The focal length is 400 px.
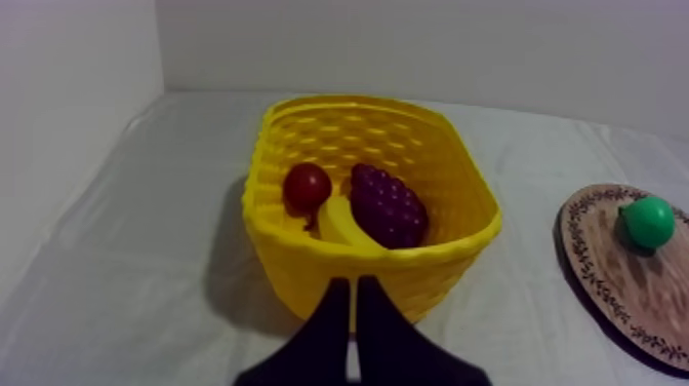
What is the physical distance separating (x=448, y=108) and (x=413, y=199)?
1.138ft

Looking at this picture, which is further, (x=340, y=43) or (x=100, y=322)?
(x=340, y=43)

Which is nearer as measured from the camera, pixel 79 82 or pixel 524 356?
pixel 524 356

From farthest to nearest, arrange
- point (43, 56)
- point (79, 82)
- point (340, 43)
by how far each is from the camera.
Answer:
point (340, 43), point (79, 82), point (43, 56)

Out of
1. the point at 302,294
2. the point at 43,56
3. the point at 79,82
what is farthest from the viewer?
the point at 79,82

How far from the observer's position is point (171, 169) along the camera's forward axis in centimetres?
50.9

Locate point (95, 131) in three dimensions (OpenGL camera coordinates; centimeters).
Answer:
(-36.2, 9.5, -49.2)

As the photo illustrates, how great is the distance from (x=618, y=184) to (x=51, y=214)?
2.708 feet

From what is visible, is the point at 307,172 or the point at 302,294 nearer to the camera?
the point at 302,294

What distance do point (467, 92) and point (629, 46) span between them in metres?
0.380

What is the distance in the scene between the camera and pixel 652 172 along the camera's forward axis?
571 millimetres

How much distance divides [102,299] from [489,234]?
0.359 metres

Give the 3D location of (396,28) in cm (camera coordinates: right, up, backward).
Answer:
(9.1, 29.2, -64.1)

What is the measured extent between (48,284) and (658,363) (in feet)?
2.126

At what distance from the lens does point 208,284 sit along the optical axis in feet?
1.170

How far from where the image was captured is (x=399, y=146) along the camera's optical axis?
0.445 meters

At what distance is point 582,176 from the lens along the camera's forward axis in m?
0.539

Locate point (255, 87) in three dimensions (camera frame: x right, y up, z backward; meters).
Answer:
(-0.165, 0.204, -0.713)

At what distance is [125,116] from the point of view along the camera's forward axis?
0.576 metres

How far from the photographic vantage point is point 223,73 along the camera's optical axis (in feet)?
2.291

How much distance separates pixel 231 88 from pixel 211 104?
62 mm

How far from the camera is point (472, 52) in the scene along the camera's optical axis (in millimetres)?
660

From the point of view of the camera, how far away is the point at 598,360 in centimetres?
29.5
